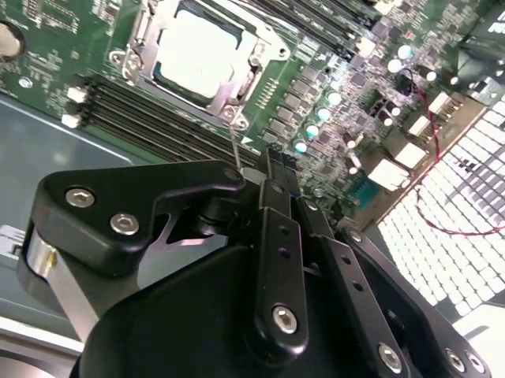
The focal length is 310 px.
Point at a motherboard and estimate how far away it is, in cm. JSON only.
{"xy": [174, 80], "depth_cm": 20.4}
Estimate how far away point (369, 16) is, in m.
0.178
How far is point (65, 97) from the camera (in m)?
0.221
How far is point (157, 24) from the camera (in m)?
0.188
